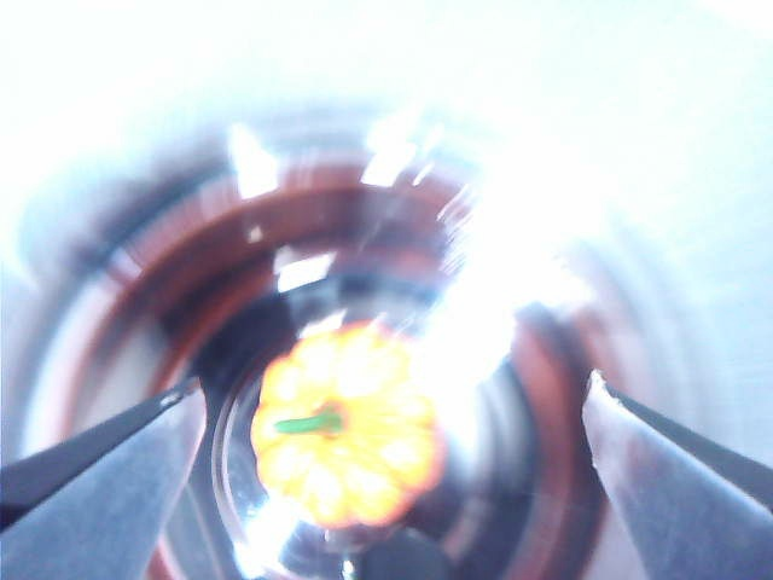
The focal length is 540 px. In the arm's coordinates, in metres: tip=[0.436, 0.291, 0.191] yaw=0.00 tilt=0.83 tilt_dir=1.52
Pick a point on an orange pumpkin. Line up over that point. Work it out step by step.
Orange pumpkin: at (343, 423)
Going straight down, the gripper lands at: (381, 448)
Offset right in the image ≈ -0.014 m
Offset up in the image ≈ 0.009 m
Image right, in the arm's axes = (cos(yaw), sin(yaw)) = (cos(0.00), sin(0.00)) = (1.000, 0.000)
Image up, in the arm's axes = (-sin(yaw), cos(yaw)) = (0.000, 1.000)
Move = offset right × image right + offset up × image up = -0.014 × (1.000, 0.000) + 0.009 × (0.000, 1.000) = (-0.014, 0.009) m
Target = tip + move = (0.436, 0.291) + (-0.014, 0.009) = (0.422, 0.300) m
Distance to move = √((-0.014)² + 0.009²) = 0.017 m
Lined up before moving (within 0.02 m)? 0.017 < 0.02, so yes
